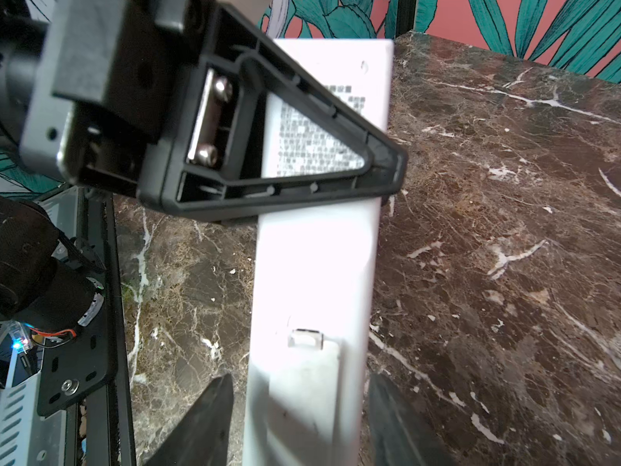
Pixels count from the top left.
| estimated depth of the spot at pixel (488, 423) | 190 millimetres |
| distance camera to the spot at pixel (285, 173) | 102 millimetres |
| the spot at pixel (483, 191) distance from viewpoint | 315 millimetres |
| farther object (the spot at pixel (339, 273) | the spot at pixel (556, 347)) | the spot at pixel (556, 347) |
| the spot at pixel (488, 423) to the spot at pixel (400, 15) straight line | 768 millimetres |
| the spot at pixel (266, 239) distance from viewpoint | 104 millimetres |
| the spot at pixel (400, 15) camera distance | 648 millimetres |
